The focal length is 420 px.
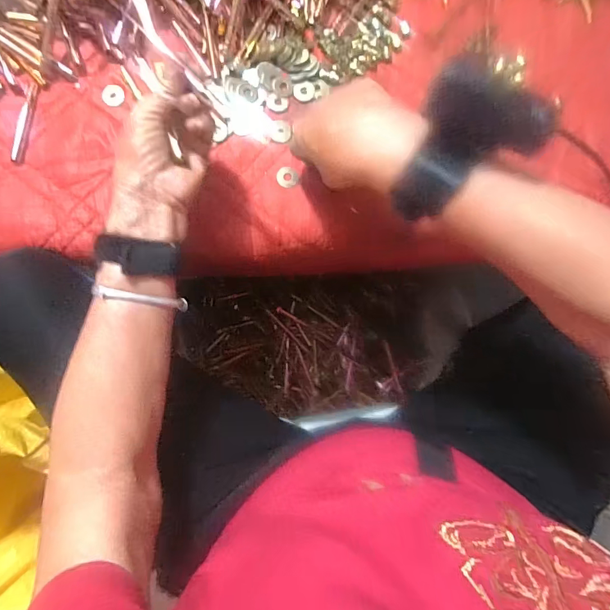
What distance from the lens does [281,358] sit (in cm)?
74.1

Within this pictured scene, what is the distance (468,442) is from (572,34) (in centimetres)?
58.5

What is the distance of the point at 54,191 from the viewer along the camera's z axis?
38.9 centimetres

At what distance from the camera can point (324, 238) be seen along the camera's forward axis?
1.409ft

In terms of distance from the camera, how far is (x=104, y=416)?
278 millimetres

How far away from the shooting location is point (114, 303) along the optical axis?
289 mm

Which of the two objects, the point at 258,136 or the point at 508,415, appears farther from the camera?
the point at 508,415

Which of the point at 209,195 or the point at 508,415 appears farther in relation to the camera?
the point at 508,415

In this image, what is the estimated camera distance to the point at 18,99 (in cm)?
39.1

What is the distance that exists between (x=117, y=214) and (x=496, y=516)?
12.90 inches

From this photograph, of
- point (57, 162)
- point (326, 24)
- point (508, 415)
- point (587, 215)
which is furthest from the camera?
point (508, 415)

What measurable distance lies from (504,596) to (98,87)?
526 mm

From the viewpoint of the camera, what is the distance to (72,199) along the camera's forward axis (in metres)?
0.390

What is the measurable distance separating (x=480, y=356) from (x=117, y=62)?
0.678m

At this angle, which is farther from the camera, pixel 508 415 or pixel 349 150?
pixel 508 415

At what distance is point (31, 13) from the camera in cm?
38.5

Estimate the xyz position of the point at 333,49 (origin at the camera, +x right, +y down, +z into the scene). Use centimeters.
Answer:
(2.6, -27.5, 44.1)

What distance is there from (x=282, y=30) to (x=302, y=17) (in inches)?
1.10

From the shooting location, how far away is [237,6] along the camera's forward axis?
41.1 centimetres

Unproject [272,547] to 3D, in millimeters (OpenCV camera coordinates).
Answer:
(-26, 163, 297)

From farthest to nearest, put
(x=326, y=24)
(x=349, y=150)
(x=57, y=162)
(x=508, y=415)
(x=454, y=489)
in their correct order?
1. (x=508, y=415)
2. (x=326, y=24)
3. (x=57, y=162)
4. (x=454, y=489)
5. (x=349, y=150)

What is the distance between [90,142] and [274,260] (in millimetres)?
225

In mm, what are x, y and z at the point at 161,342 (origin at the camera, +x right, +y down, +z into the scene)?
(-113, 27, 313)
